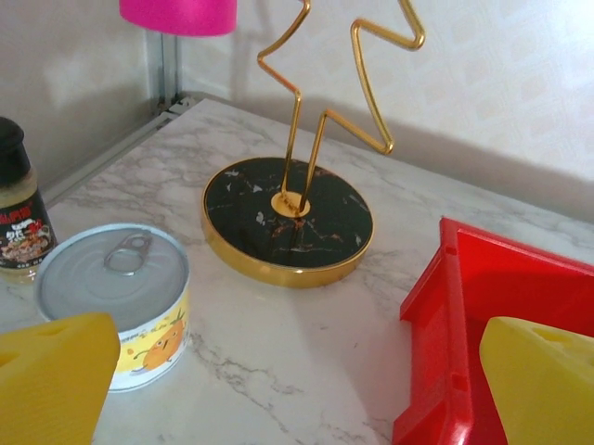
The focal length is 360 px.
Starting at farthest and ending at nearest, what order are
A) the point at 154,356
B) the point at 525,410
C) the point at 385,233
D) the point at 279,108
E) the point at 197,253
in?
the point at 279,108
the point at 385,233
the point at 197,253
the point at 154,356
the point at 525,410

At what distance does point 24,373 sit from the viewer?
6.5 centimetres

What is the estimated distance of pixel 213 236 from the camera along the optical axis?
0.948 ft

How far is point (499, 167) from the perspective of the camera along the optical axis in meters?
0.46

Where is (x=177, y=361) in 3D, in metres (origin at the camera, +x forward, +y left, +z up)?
(0.224, 0.073, -0.087)

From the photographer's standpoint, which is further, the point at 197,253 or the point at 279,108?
the point at 279,108

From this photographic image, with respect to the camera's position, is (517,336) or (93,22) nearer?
(517,336)

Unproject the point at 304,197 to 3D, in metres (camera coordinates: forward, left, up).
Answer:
(0.307, -0.008, 0.019)

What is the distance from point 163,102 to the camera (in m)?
0.51

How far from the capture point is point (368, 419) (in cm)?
22.1

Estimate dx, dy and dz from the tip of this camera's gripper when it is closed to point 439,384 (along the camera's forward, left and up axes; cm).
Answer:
(7.7, -6.8, -4.8)

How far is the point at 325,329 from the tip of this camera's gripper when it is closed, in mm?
175

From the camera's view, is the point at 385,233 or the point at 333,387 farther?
the point at 385,233

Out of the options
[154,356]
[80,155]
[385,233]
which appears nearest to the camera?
[154,356]

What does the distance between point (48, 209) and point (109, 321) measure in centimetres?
26.3

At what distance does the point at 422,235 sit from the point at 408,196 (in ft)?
0.22

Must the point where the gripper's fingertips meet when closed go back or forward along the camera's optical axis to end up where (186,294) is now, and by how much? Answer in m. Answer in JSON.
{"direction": "forward", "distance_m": 0.102}

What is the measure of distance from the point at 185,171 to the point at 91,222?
0.348 feet

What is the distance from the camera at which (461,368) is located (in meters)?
0.17

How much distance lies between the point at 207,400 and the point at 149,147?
0.28 m

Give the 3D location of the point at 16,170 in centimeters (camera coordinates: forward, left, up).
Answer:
(20.0, 15.5, 2.8)

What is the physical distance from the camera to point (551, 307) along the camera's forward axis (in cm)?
26.0

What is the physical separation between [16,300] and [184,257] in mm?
123

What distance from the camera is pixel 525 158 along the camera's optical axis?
0.44m

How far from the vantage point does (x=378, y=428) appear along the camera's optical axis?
0.22 meters

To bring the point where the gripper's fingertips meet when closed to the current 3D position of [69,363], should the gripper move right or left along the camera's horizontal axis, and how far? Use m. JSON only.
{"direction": "left", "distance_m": 0.049}
